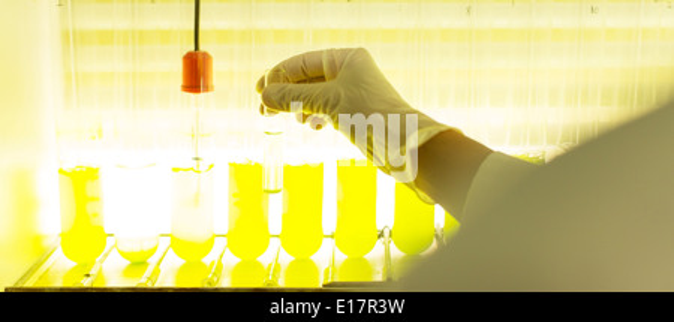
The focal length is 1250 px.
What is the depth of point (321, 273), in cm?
147.8
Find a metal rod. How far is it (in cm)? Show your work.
Location: (387, 253)
Edges: (385, 226), (388, 280)
Apparent span = √((388 − 385)² + (280 − 226)²) = 54 px
Physical span ≈ 6.4 cm
Distance = focal length × physical span ÷ apparent span = 1250 × 6.4 ÷ 54 = 148.1 cm
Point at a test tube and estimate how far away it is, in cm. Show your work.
Location: (273, 140)
Edges: (271, 192), (274, 69)
Apparent span = √((274 − 271)² + (192 − 69)²) = 123 px
Physical span ≈ 14.0 cm
Distance = focal length × physical span ÷ apparent span = 1250 × 14.0 ÷ 123 = 142.3 cm
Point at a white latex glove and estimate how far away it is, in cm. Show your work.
Location: (349, 99)
Edges: (279, 63), (421, 144)
Apparent span = √((421 − 279)² + (144 − 63)²) = 163 px
Physical span ≈ 16.6 cm
Distance = focal length × physical span ÷ apparent span = 1250 × 16.6 ÷ 163 = 127.3 cm
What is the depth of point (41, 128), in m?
1.512
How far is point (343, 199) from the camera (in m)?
1.501
